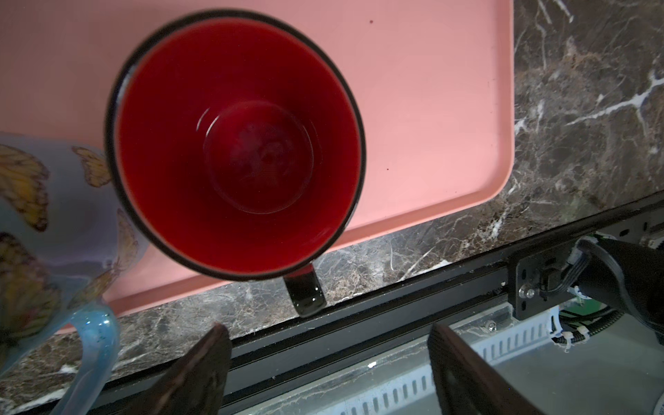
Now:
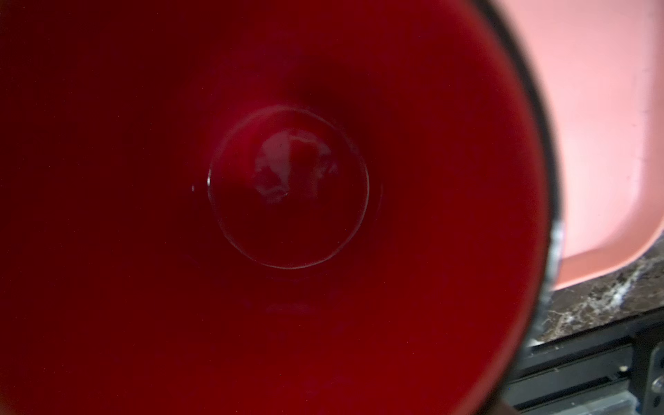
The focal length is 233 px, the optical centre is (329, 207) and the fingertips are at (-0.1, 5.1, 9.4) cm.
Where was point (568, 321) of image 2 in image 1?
[466, 246]
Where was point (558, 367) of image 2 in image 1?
[462, 282]
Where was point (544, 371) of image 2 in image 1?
[454, 285]
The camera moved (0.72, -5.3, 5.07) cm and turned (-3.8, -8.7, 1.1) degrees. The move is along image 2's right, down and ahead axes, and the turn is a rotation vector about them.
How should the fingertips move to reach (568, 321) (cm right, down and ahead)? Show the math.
In image 1: (466, 246)
Lens distortion: small
Without the rotation = (466, 246) rotated by (3.8, 8.7, -1.1) degrees = (518, 230)
Shift in y = 230 − 321 = -91 px
Pixels from centre = 230 − 207 = 23 px
Depth = (focal length × move down − pixels from centre × move ahead) / shift = (233 × (-5.3) − 23 × 5.07) / (-91) = (-1234.9 − 116.61) / (-91) = -1351.51 / (-91) = 14.9 cm
Right of the camera ≈ 15.3 cm
Down from the camera ≈ 6.7 cm
Offset = (right, down, depth) − fingertips = (15.3, 6.7, 14.9) − (-0.1, 5.1, 9.4) = (15.4, 1.6, 5.5) cm
Between the fingers? no
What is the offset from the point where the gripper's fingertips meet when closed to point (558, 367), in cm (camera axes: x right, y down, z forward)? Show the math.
In image 1: (462, 282)
Lens distortion: small
Without the rotation = (462, 282) rotated by (3.8, 8.7, -1.1) degrees = (512, 269)
Shift in y = 269 − 367 = -98 px
Pixels from centre = 269 − 207 = 62 px
Depth = (focal length × move down − pixels from centre × move ahead) / shift = (233 × (-5.3) − 62 × 5.07) / (-98) = (-1234.9 − 314.34) / (-98) = -1549.24 / (-98) = 15.8 cm
Right of the camera ≈ 15.6 cm
Down from the camera ≈ 10.2 cm
Offset = (right, down, depth) − fingertips = (15.6, 10.2, 15.8) − (-0.1, 5.1, 9.4) = (15.7, 5.1, 6.4) cm
Between the fingers? no
